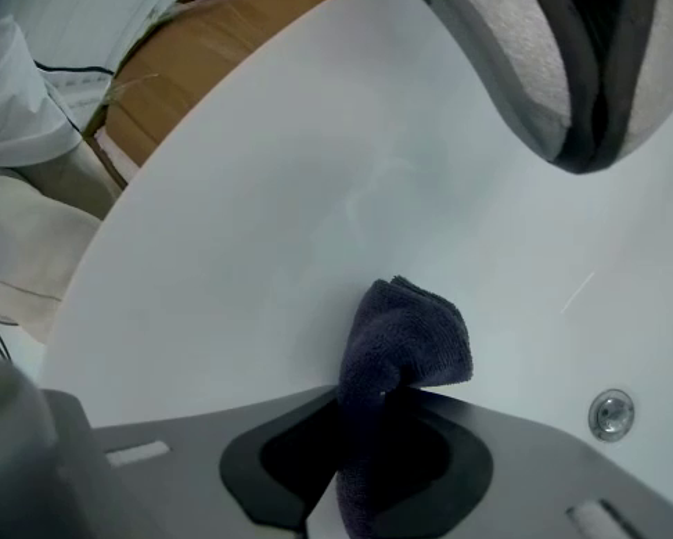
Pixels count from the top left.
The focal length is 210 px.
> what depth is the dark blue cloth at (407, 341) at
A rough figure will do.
80 mm.
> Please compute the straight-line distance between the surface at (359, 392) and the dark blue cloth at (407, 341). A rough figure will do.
29 mm.
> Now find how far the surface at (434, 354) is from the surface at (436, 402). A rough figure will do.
21 mm.
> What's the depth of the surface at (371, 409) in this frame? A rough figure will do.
74 mm.
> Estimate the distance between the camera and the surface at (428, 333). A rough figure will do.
81 mm.
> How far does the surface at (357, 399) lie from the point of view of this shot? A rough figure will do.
76 mm.
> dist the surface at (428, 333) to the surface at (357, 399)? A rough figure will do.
41 mm.
